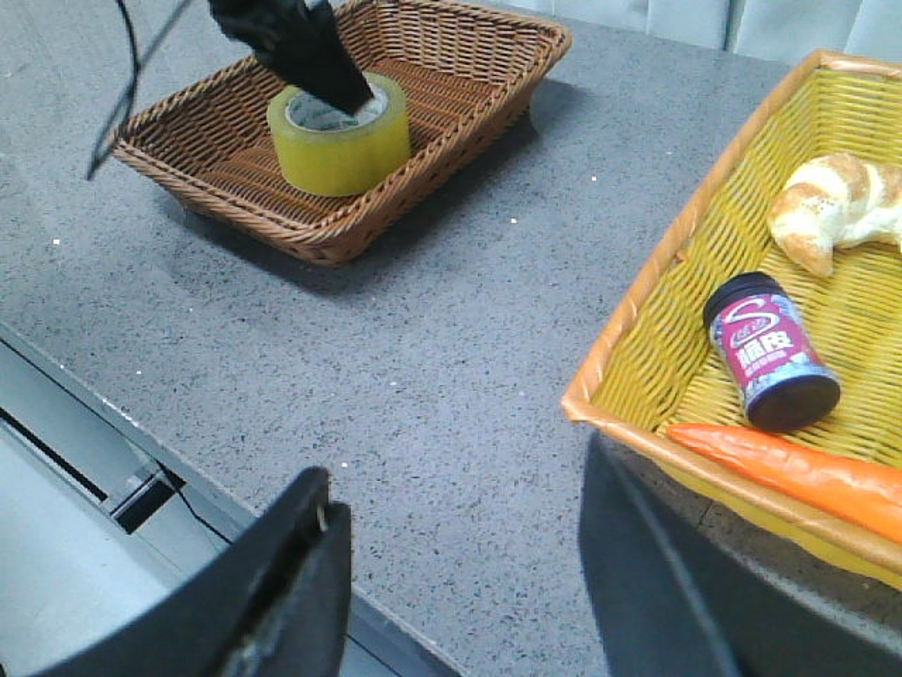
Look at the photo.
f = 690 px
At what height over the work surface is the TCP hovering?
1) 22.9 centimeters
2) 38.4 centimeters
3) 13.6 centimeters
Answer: 1
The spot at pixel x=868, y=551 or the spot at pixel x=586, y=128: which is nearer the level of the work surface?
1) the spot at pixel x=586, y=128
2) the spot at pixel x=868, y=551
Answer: 1
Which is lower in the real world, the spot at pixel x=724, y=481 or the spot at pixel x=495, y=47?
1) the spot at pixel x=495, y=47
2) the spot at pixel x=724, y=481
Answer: 1
